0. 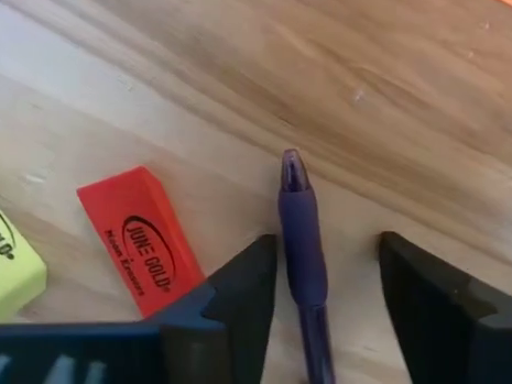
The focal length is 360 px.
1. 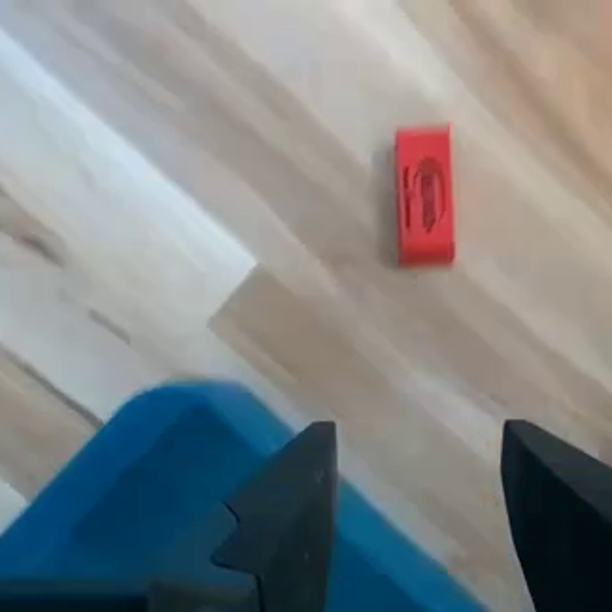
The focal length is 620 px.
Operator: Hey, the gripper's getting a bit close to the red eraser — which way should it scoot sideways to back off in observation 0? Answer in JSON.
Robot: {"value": "right"}
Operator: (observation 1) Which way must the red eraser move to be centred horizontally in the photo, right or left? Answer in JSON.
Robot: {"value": "left"}
